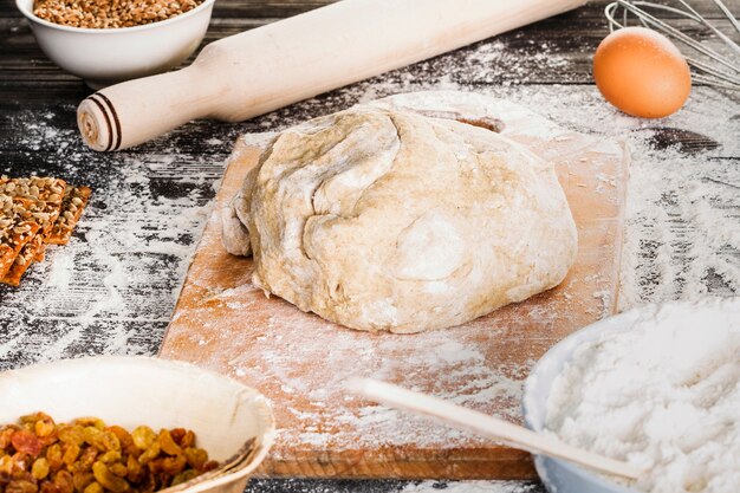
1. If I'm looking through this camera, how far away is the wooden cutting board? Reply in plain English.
That's 72.1 cm.
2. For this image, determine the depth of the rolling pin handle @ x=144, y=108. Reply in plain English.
It's 89.6 cm away.
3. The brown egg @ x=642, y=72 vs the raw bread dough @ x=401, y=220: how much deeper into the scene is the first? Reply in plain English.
18.0 cm behind.
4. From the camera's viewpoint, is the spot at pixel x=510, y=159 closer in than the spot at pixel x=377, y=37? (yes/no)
yes
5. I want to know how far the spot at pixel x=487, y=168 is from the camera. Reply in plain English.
The depth is 75.3 cm.
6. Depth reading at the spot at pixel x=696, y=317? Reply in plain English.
The depth is 66.3 cm.
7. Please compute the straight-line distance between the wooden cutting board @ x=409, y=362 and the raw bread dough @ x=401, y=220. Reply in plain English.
It comes to 6.7 cm.
